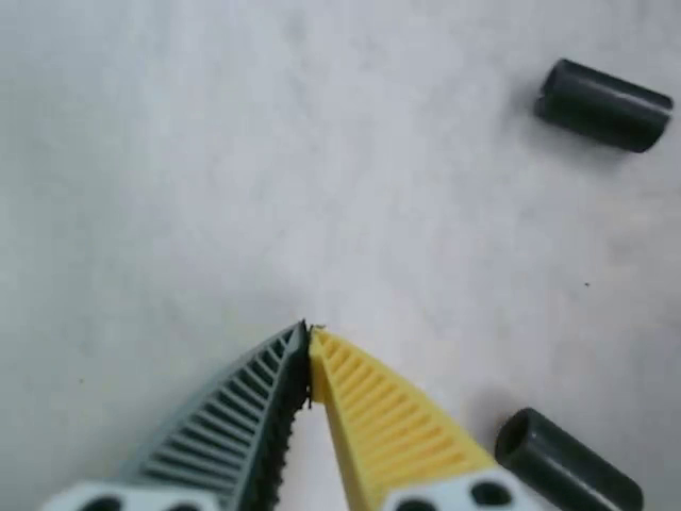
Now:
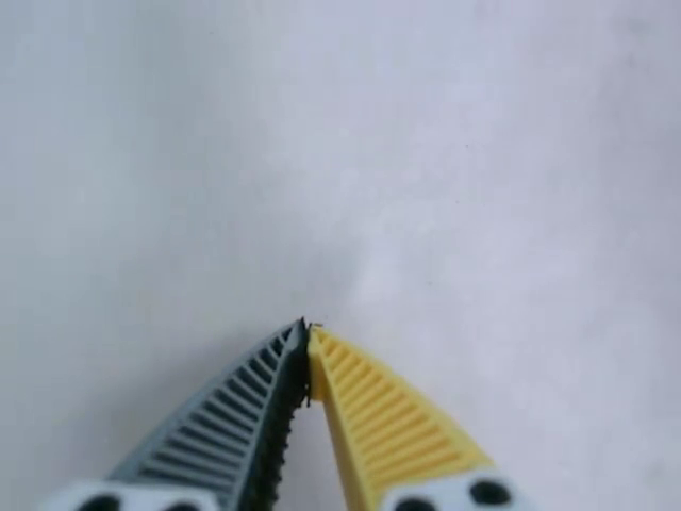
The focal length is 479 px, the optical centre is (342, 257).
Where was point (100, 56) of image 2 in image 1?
out of view
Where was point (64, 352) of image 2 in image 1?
out of view
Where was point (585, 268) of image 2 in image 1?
[315, 273]
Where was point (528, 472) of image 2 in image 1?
[311, 475]
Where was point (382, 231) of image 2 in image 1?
[122, 292]
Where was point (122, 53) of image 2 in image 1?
out of view
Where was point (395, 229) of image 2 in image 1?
[134, 287]
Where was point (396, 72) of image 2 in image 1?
[99, 138]
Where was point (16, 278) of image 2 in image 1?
out of view
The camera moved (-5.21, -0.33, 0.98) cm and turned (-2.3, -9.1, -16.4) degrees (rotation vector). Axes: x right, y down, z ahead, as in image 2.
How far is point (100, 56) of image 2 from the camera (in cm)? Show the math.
Same point in image 1: out of view, so can't triangulate
Depth ≈ 15.6 cm
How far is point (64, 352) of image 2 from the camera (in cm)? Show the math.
Same point in image 1: out of view, so can't triangulate
Depth ≈ 14.5 cm
